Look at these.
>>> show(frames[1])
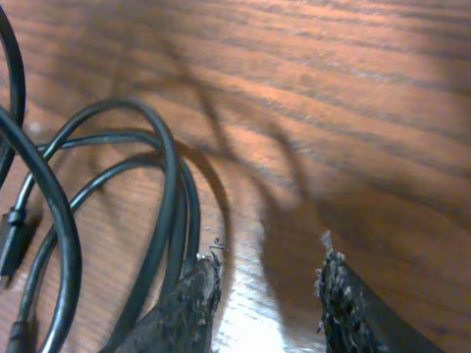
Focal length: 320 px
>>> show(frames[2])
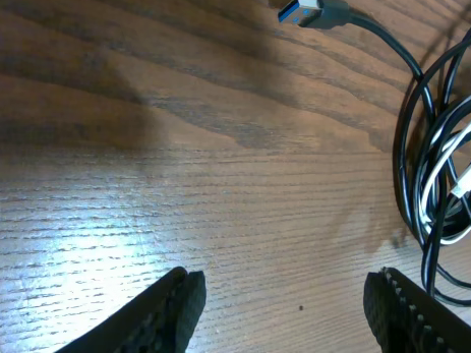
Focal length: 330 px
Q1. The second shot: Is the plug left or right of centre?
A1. right

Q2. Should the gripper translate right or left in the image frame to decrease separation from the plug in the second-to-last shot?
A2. left

